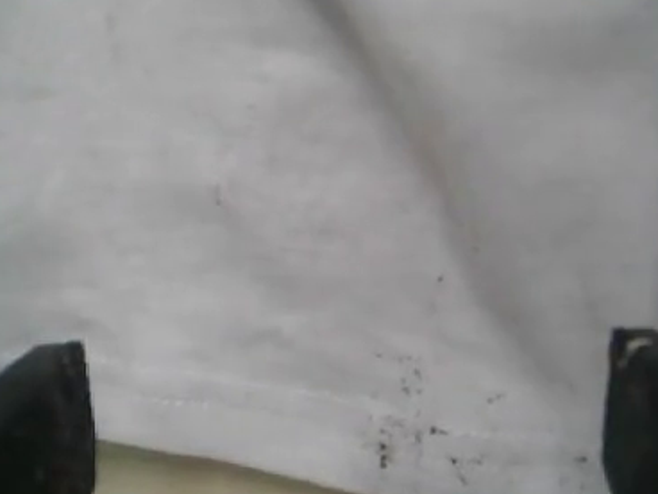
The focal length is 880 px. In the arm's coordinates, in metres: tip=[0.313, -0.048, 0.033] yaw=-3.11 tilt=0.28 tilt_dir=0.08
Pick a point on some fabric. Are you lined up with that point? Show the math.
Fabric: at (320, 97)
Going straight down, the gripper lands at: (421, 234)
Offset right in the picture ≈ -0.020 m
Offset up in the picture ≈ 0.026 m
Picture right, in the arm's axes = (cos(yaw), sin(yaw)) = (cos(-3.11), sin(-3.11)) = (-1.000, -0.032)
Picture up, in the arm's axes = (-sin(yaw), cos(yaw)) = (0.032, -1.000)
Move = offset right × picture right + offset up × picture up = -0.020 × (-1.000, -0.032) + 0.026 × (0.032, -1.000) = (0.021, -0.025) m
Goal = tip + move = (0.313, -0.048) + (0.021, -0.025) = (0.334, -0.073) m
Distance to move = √(0.021² + (-0.025)²) = 0.033 m
Lined up (within 0.02 m)? 0.033 ≥ 0.02, so no
